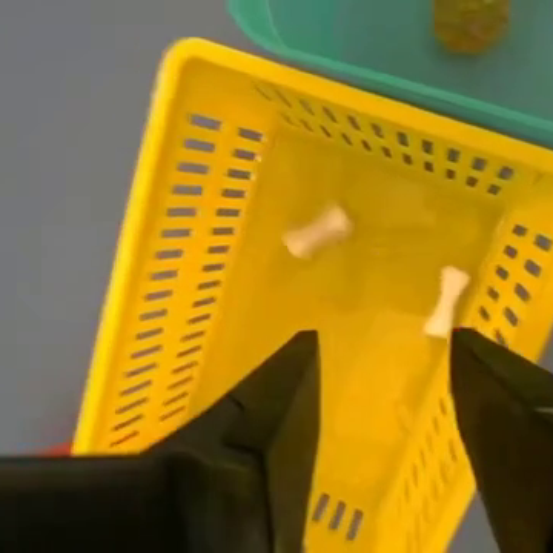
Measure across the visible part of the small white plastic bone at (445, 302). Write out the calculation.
True span ≈ 2.4 cm
Edges: (435, 335), (457, 269)
Span in pixels = √((457 − 435)² + (335 − 269)²) = 70 px
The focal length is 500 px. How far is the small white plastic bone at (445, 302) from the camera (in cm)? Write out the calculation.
Depth = focal length × true span / span in pixels = 500 × 2.4 / 70 = 17.1 cm
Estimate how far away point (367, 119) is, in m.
0.127
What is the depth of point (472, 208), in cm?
16.8
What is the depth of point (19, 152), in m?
0.217
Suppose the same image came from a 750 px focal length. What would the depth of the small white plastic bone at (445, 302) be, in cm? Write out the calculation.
Depth = focal length × true span / span in pixels = 750 × 2.4 / 70 = 25.7 cm
